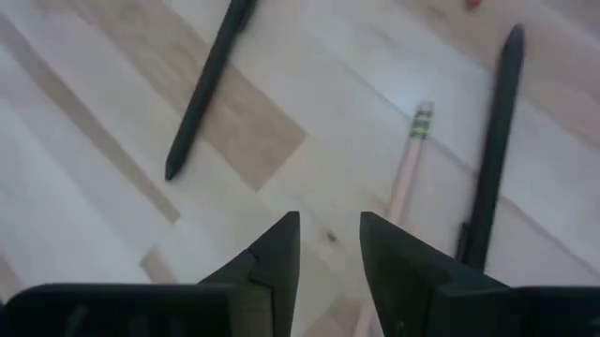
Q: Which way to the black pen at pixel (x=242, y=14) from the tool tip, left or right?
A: Left.
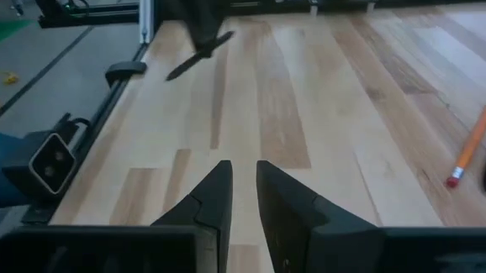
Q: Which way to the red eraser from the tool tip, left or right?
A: Right.
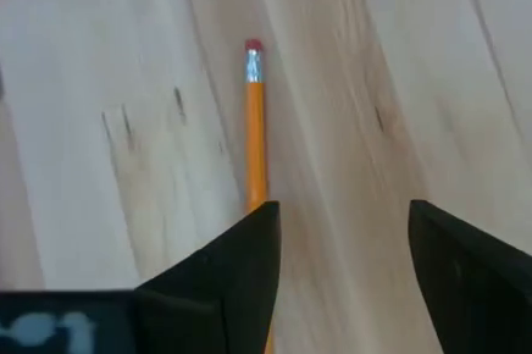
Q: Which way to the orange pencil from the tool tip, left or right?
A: Left.
